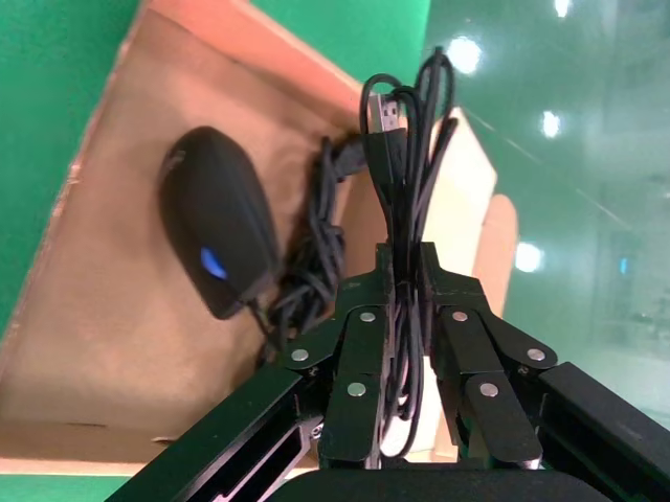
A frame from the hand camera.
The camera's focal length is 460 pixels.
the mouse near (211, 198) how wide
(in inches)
2.2in
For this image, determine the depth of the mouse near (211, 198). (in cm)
23.9cm
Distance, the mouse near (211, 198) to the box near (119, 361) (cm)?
9.8cm
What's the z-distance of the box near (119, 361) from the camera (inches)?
9.4in
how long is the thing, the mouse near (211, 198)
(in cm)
9.9cm
